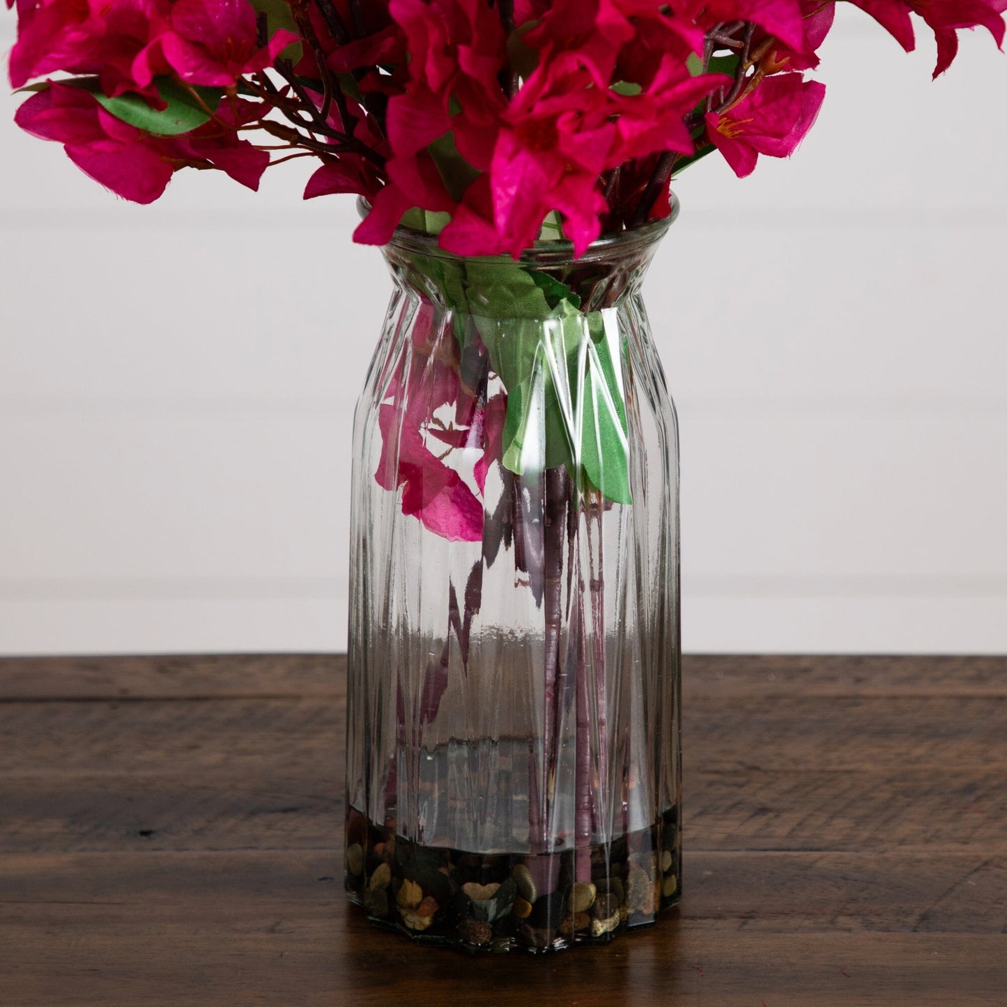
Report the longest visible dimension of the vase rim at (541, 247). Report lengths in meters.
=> 0.091 m.
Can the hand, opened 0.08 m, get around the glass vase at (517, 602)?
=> Nope.
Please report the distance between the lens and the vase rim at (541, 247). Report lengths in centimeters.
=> 67.4 cm.
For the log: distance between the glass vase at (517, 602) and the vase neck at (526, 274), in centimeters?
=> 10.7 cm.
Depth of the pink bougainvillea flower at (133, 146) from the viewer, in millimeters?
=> 658 mm.
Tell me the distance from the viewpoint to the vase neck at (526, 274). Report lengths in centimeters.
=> 68.2 cm.
